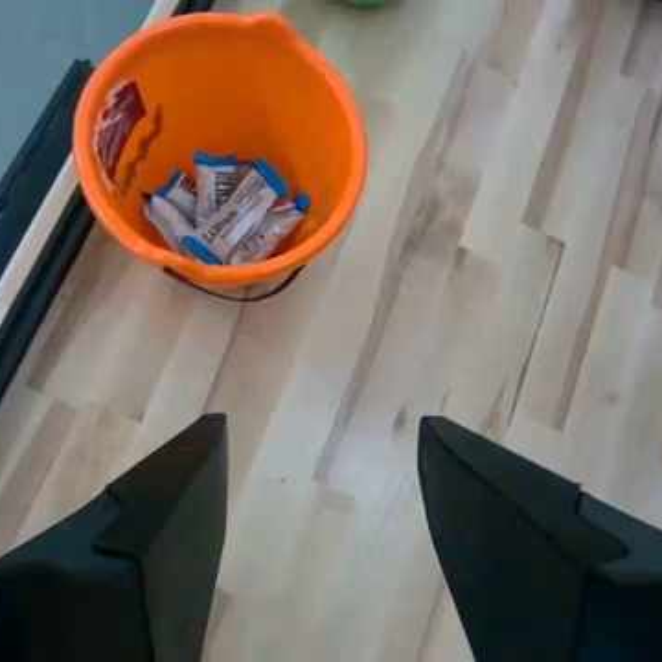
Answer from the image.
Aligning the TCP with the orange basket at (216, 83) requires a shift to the left.
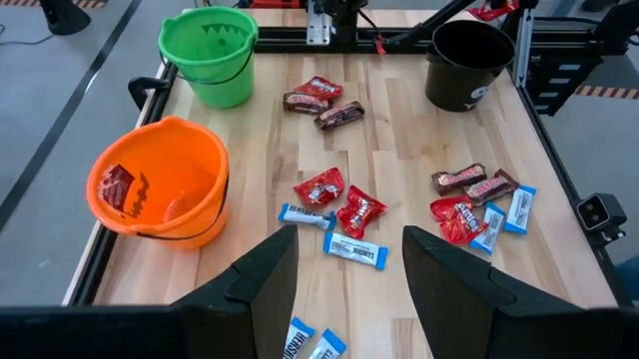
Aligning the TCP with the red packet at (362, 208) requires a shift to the right.
